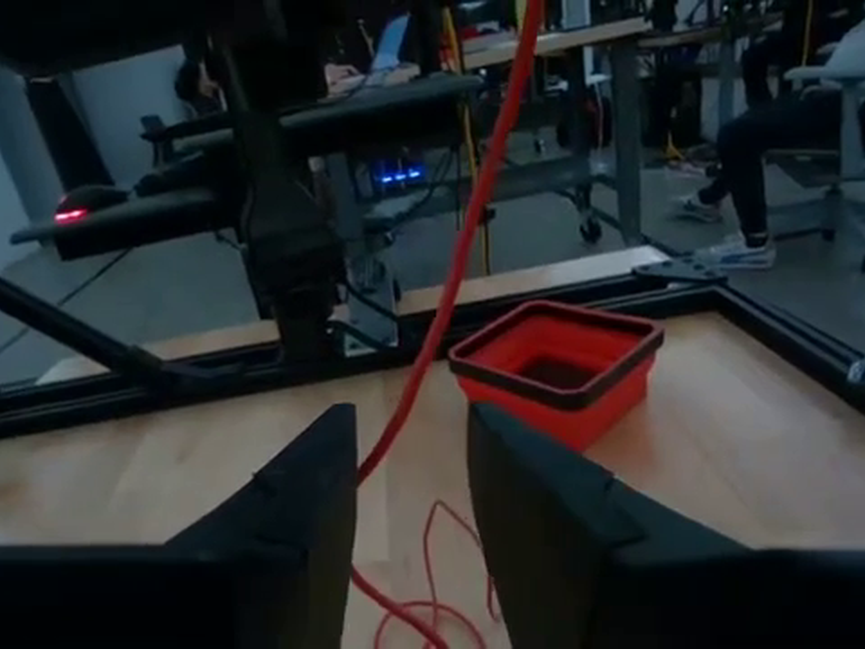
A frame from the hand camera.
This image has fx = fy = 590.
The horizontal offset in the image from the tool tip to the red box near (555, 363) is 15.0cm to the right.
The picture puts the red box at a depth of 46.7cm.
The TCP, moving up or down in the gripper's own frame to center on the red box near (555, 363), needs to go 13.5cm down.
